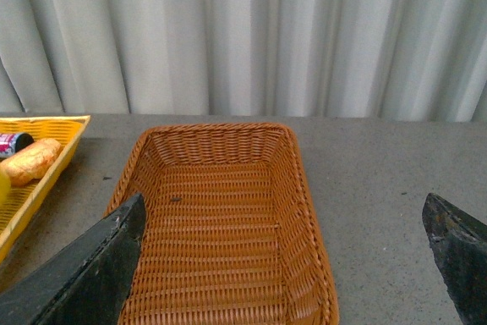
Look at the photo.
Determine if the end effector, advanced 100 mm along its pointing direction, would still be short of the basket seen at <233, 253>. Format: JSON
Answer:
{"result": true}
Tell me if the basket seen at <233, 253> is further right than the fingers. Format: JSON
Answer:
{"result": false}
